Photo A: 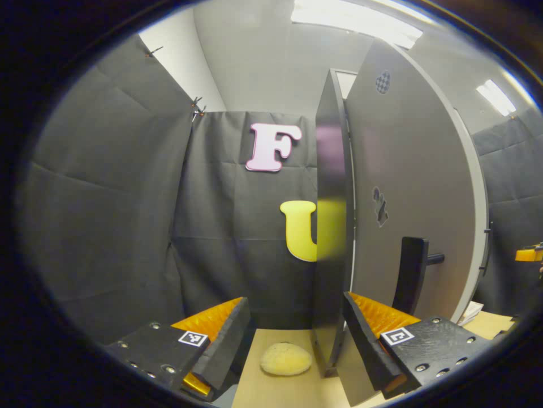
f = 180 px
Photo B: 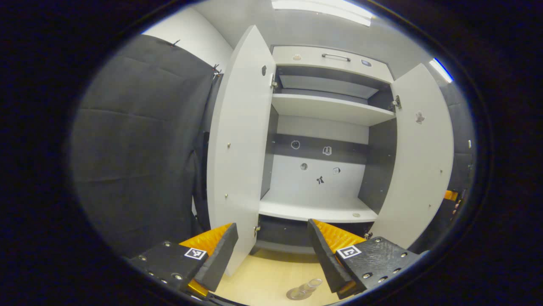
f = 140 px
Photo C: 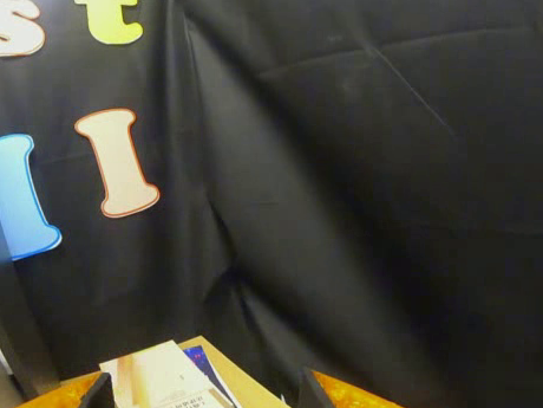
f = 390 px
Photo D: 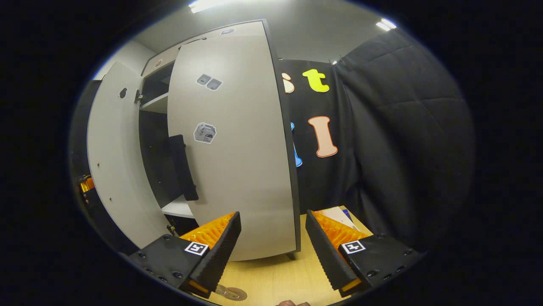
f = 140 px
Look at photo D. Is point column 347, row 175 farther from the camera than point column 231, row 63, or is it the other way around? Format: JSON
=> {"estimate": "point column 347, row 175"}
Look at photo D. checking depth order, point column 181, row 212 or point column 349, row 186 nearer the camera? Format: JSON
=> {"estimate": "point column 181, row 212"}
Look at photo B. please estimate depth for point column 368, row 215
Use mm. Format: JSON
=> {"estimate_mm": 386}
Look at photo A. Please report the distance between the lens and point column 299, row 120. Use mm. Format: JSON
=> {"estimate_mm": 974}
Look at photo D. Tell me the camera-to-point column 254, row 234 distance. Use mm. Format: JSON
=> {"estimate_mm": 361}
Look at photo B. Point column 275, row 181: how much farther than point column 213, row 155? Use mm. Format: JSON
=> {"estimate_mm": 533}
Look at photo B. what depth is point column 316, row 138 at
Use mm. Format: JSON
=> {"estimate_mm": 656}
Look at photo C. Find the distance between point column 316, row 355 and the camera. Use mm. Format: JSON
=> {"estimate_mm": 1087}
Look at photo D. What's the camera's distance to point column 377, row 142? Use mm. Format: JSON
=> {"estimate_mm": 712}
